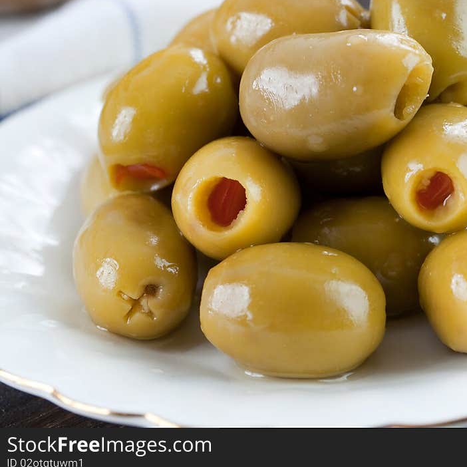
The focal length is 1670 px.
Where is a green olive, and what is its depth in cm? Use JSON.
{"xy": [332, 92], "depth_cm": 21.6}
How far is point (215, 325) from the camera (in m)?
0.213
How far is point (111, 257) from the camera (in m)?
0.220
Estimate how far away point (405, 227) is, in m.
0.222
